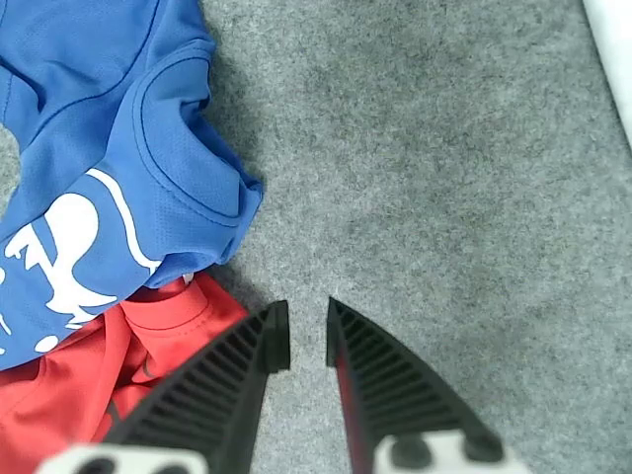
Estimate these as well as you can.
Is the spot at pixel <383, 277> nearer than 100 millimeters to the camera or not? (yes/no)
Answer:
no
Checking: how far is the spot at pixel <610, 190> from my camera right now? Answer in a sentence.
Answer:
The spot at pixel <610, 190> is at a depth of 235 millimeters.
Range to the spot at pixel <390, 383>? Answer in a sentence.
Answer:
From the lens, the spot at pixel <390, 383> is about 94 millimeters away.
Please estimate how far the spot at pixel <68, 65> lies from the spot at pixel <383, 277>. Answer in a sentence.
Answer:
The spot at pixel <68, 65> and the spot at pixel <383, 277> are 200 millimeters apart.
